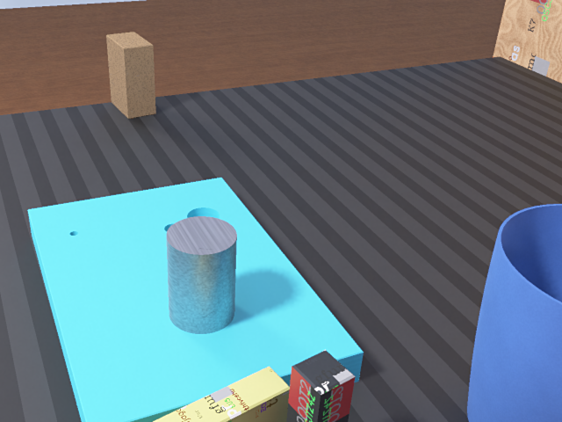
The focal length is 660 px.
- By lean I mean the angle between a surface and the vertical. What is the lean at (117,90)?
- 0°
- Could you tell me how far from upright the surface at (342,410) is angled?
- 0°
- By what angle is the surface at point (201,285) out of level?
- 90°
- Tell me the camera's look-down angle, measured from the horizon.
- 31°
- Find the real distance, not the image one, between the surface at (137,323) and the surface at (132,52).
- 32 cm
